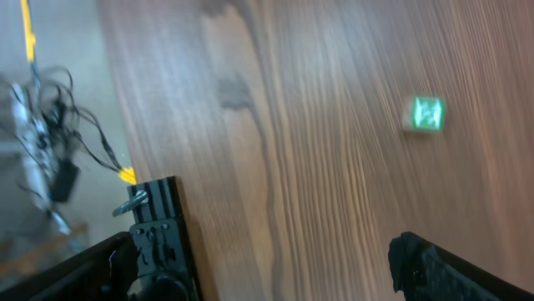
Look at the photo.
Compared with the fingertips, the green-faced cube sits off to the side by 0.164 meters right.
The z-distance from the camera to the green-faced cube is 0.272 meters.
